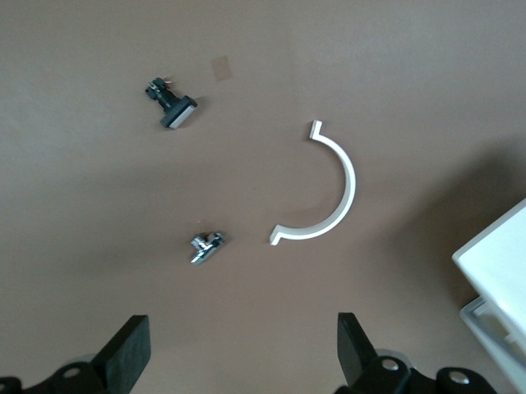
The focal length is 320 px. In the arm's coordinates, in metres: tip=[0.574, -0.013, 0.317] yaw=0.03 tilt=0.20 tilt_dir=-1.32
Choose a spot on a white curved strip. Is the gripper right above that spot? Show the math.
White curved strip: pixel (280, 231)
Where the gripper would land: (248, 181)
Gap right in the picture ≈ 0.045 m
Gap up in the picture ≈ -0.074 m
Picture right, in the arm's axes = (cos(yaw), sin(yaw)) = (cos(0.03), sin(0.03)) = (1.000, 0.030)
Picture up, in the arm's axes = (-sin(yaw), cos(yaw)) = (-0.030, 1.000)
Move = gap right * picture right + gap up * picture up = 0.045 * (1.000, 0.030) + (-0.074) * (-0.030, 1.000) = (0.047, -0.073) m
Target = tip + move = (0.574, -0.013) + (0.047, -0.073) = (0.621, -0.086) m
Distance to move = sqrt(0.047^2 + (-0.073)^2) = 0.087 m
Lined up (within 0.02 m)? 0.087 >= 0.02, so no
